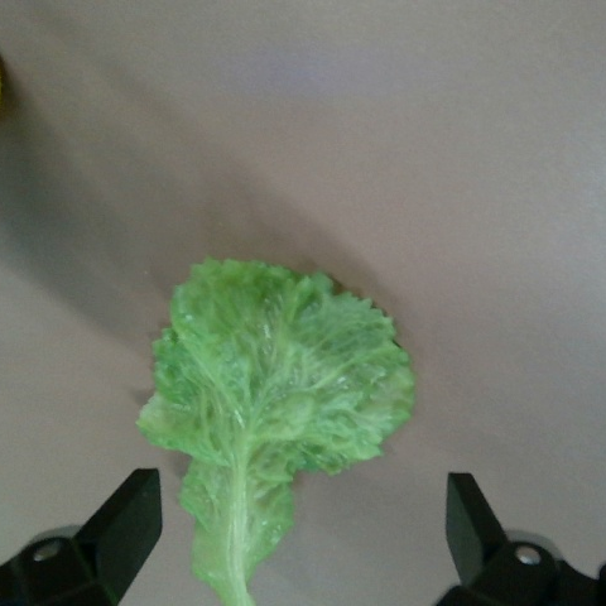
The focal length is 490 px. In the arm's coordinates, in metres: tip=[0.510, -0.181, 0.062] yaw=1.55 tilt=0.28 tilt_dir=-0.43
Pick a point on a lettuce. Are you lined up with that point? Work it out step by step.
Lettuce: at (284, 375)
Where the gripper would land: (325, 406)
Offset right in the image: about -0.016 m
Offset up in the image: about 0.014 m
Image right, in the arm's axes = (cos(yaw), sin(yaw)) = (cos(1.55), sin(1.55)) = (0.021, 1.000)
Image up, in the arm's axes = (-sin(yaw), cos(yaw)) = (-1.000, 0.021)
Move = offset right * image right + offset up * image up = -0.016 * (0.021, 1.000) + 0.014 * (-1.000, 0.021) = (-0.014, -0.016) m
New position = tip + move = (0.510, -0.181) + (-0.014, -0.016) = (0.496, -0.197) m
Length of the move = sqrt((-0.014)^2 + (-0.016)^2) = 0.021 m
Lined up (within 0.02 m)? 0.021 >= 0.02, so no
